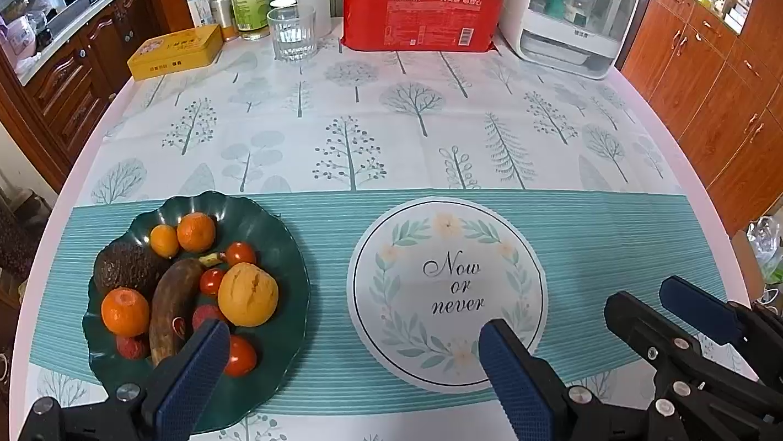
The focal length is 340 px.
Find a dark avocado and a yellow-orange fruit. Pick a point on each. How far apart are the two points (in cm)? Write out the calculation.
Dark avocado: at (128, 267), depth: about 26.4 cm
Yellow-orange fruit: at (248, 295), depth: about 25.1 cm
Offset in the image plane: about 12.8 cm
Depth offset = 26.4 - 25.1 = 1.3 cm
Total distance = sqrt(offset in the image plane^2 + depth offset^2) = sqrt(12.8^2 + 1.3^2) = 12.9 cm
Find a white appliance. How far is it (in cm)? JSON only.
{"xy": [573, 1], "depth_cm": 41.7}
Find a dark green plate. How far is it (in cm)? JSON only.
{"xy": [282, 238], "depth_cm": 31.4}
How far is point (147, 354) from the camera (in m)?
0.26
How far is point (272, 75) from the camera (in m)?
0.51
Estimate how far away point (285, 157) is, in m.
0.40
